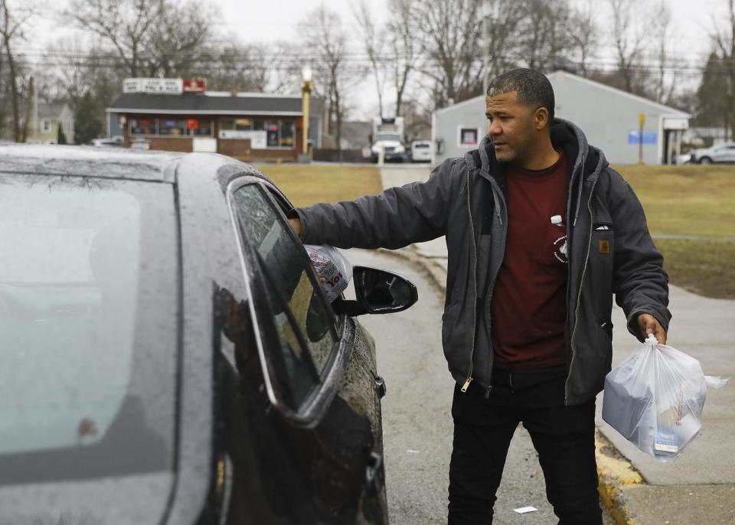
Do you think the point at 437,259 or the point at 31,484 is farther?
the point at 437,259

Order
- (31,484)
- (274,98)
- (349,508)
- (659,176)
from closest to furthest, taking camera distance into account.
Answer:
(31,484) < (349,508) < (659,176) < (274,98)

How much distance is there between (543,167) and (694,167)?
3652 cm

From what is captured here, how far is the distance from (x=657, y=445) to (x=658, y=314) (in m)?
0.43

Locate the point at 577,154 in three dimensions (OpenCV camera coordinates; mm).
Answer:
(717, -367, 3109)

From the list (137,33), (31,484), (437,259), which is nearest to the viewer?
(31,484)

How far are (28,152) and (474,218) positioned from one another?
59.4 inches

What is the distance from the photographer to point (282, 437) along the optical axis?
1638mm

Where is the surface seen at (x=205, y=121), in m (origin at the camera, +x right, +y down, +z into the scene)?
(-9.12, -7.95, 51.31)

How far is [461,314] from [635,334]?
25.9 inches

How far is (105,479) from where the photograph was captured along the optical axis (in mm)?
1432

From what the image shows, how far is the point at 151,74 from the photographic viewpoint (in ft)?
217

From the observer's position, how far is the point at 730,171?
3653 cm

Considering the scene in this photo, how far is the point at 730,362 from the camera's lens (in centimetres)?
695

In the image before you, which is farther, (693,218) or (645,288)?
(693,218)

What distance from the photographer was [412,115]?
79812 millimetres

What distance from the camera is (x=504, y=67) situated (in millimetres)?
67938

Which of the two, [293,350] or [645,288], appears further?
[645,288]

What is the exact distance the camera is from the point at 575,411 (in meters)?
3.10

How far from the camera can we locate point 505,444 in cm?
321

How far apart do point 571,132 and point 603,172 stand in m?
0.20

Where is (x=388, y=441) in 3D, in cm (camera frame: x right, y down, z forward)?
(12, 105, 536)

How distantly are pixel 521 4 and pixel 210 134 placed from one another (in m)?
28.8
